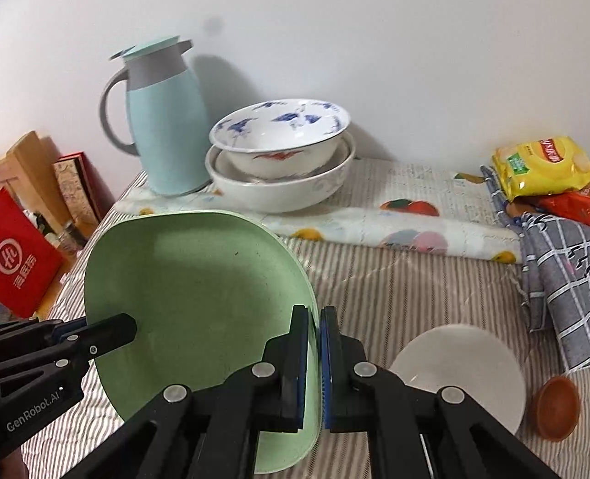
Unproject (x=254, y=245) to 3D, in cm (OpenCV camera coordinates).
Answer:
(-2.1, 0.3, 14.3)

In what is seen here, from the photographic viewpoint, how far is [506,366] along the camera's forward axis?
0.541 ft

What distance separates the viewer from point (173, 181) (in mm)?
399

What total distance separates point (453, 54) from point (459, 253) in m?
0.276

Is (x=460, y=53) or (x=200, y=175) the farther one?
(x=200, y=175)

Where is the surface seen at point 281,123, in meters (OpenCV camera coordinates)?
(-0.023, -0.178, 0.410)

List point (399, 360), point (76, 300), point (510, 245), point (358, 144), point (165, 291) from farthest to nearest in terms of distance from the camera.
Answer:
point (358, 144) > point (76, 300) > point (510, 245) > point (399, 360) > point (165, 291)

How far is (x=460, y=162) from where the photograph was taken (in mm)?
408

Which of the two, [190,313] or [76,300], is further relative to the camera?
[76,300]

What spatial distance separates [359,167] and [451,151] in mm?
163

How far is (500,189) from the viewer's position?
350 millimetres

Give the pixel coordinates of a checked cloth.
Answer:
(582,279)

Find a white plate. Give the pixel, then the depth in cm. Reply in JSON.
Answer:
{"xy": [467, 366], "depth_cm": 19.3}

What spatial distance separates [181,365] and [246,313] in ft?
0.193

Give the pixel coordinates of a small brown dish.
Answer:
[557,405]

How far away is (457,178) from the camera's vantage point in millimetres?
396

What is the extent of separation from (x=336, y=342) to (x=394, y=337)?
0.189m

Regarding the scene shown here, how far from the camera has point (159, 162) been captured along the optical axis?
14.74 inches

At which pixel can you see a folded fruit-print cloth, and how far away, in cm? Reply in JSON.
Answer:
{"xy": [399, 229], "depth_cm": 30.3}

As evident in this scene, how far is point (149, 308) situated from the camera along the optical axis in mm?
157

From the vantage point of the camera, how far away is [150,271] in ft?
0.504
